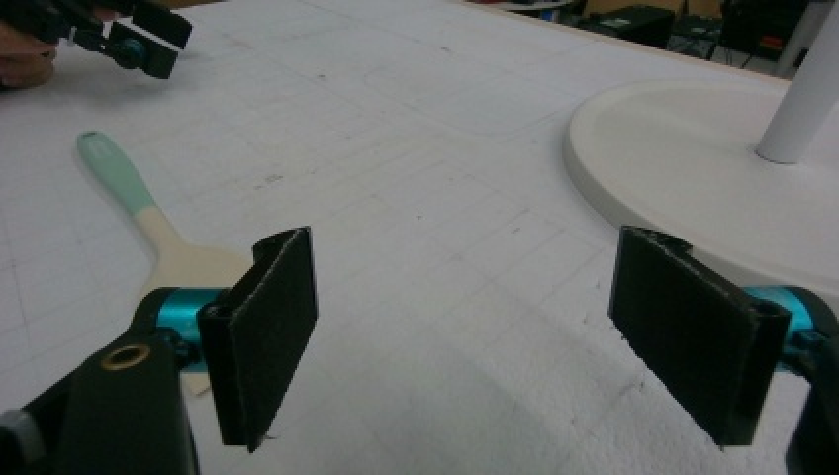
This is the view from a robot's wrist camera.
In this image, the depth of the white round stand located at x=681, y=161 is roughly 0.216 m.
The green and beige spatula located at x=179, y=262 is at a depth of 0.176 m.
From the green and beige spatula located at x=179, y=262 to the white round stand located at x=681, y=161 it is 0.240 m.
